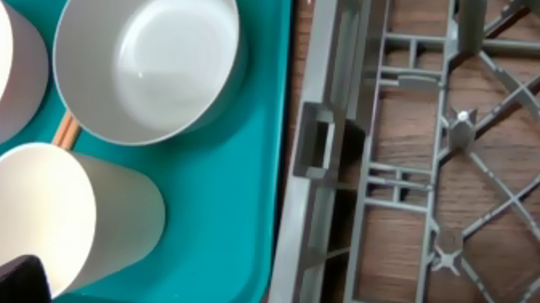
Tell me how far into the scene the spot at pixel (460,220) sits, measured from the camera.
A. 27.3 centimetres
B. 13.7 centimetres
A.
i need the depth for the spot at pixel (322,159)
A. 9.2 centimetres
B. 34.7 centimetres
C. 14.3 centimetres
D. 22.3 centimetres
D.
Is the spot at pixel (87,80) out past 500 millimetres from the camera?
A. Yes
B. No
B.
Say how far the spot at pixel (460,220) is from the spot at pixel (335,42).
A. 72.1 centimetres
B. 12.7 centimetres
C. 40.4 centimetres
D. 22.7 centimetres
B.
